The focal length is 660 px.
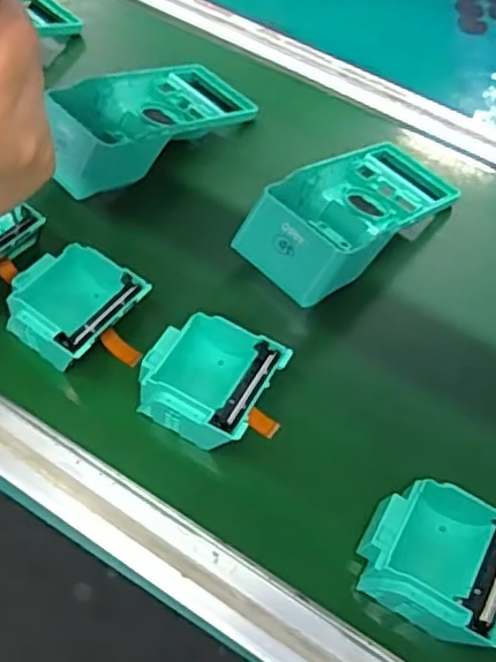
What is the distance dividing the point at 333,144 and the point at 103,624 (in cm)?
43.1

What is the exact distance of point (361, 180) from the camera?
540mm

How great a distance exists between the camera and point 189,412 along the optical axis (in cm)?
39.4

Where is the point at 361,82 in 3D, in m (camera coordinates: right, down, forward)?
(0.102, -0.224, 0.627)

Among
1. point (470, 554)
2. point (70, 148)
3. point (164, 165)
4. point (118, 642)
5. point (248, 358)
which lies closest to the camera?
point (118, 642)

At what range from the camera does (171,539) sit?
37.8 centimetres

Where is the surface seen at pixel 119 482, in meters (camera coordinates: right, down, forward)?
(-0.078, 0.093, 0.396)

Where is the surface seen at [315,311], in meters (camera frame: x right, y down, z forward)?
(0.049, -0.013, 0.494)

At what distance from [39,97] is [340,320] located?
0.257 metres

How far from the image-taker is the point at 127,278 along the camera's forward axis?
0.441 meters

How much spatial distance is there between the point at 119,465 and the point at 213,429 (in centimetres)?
8.9

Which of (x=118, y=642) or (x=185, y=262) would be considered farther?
(x=185, y=262)

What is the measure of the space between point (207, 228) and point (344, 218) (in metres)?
0.110

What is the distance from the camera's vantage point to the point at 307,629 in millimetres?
360

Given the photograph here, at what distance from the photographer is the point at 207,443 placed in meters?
0.407

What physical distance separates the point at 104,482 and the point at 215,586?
9.1 cm

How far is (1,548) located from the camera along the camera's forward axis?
357mm

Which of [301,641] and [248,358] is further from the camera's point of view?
[248,358]

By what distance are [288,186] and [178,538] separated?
0.273 metres

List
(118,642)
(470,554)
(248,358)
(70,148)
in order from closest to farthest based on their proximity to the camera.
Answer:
(118,642) < (470,554) < (248,358) < (70,148)

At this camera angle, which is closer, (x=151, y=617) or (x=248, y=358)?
(x=151, y=617)

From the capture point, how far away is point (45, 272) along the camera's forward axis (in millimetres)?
442

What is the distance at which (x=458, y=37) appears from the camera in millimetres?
695
